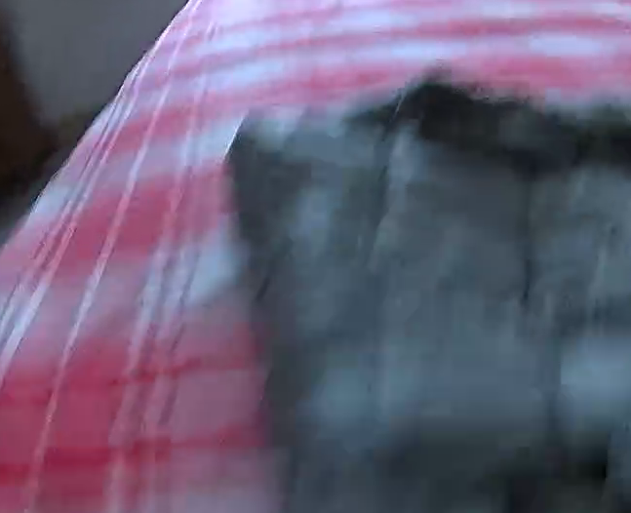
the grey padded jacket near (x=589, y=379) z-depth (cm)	17.4
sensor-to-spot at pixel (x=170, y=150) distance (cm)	45.7
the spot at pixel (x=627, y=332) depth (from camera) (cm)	19.7
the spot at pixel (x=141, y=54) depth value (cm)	210.2
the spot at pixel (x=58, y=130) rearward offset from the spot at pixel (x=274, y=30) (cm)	148.9
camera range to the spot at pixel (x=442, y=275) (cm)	21.5
